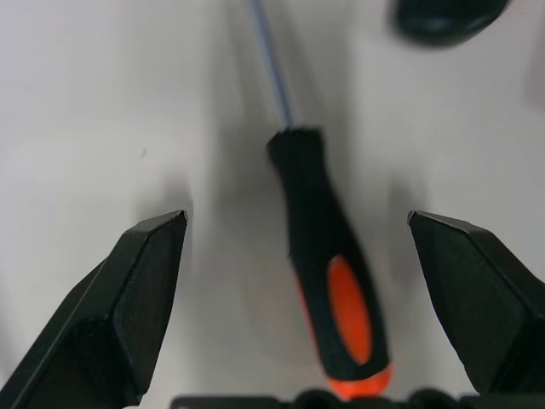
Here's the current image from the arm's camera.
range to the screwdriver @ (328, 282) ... 10 cm
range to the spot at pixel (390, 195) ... 12 cm
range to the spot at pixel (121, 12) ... 12 cm
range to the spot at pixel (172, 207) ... 12 cm
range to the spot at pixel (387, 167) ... 12 cm
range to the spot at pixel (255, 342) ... 11 cm
